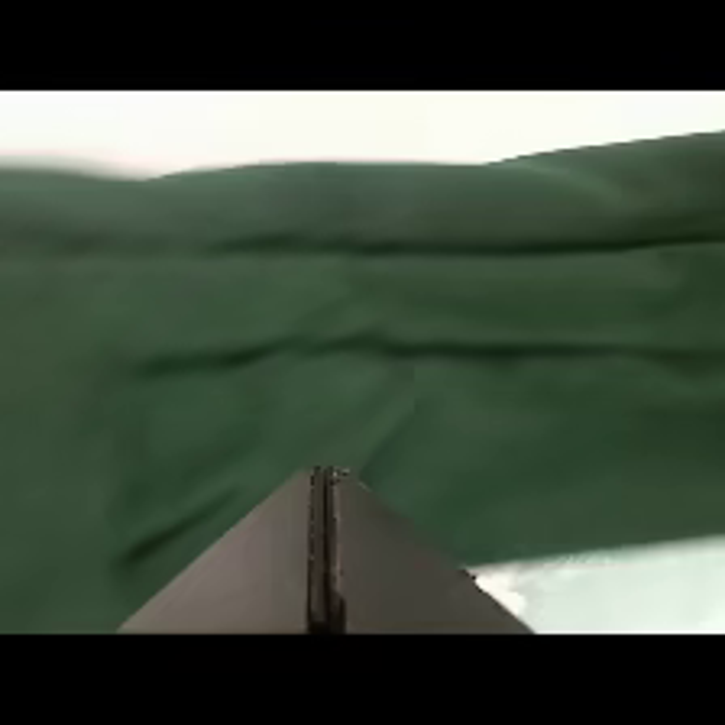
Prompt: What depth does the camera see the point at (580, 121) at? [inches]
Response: The depth is 16.9 in.

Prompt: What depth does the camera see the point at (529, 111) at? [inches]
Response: The depth is 16.0 in.

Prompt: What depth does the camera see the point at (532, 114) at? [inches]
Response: The depth is 16.1 in.

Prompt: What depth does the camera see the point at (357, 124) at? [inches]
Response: The depth is 13.5 in.

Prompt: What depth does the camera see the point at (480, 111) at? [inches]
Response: The depth is 15.3 in.

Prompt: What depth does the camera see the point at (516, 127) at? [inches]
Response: The depth is 15.8 in.

